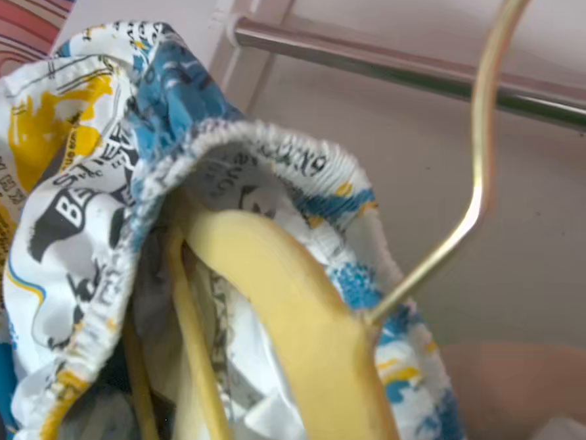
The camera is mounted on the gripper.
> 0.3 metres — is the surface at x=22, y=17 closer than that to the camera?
nope
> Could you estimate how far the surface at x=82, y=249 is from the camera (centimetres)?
16.2 centimetres, roughly.
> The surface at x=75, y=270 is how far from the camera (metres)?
0.159 metres or so.
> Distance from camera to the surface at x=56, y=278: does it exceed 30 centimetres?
nope
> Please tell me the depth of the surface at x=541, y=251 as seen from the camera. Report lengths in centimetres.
It's roughly 21.7 centimetres from the lens.
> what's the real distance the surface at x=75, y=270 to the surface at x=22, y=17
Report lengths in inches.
It's about 22.2 inches.
